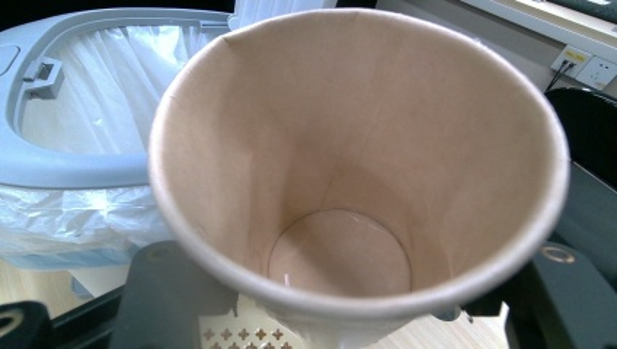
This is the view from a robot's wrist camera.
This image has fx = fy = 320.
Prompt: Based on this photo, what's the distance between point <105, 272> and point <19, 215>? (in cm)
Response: 8.2cm

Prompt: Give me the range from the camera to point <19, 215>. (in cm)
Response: 13.7cm

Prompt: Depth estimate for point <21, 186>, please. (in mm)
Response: 132mm

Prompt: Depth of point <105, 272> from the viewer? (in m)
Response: 0.205m

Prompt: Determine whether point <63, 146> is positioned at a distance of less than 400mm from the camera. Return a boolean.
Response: true

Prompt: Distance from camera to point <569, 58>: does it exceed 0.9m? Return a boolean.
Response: true

